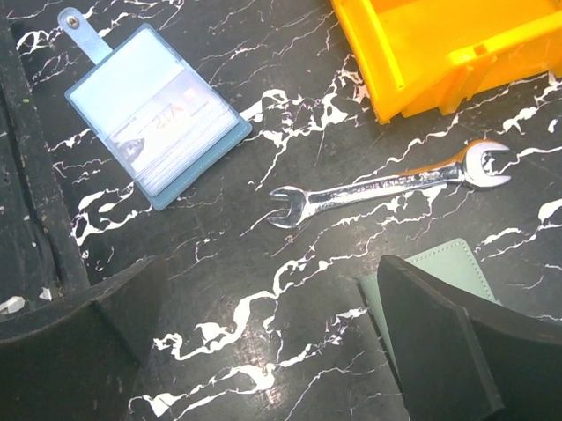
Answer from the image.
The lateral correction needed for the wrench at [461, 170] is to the right.
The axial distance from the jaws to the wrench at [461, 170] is 122 mm.
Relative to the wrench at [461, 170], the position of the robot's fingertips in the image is lower.
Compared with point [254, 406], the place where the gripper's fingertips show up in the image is higher.
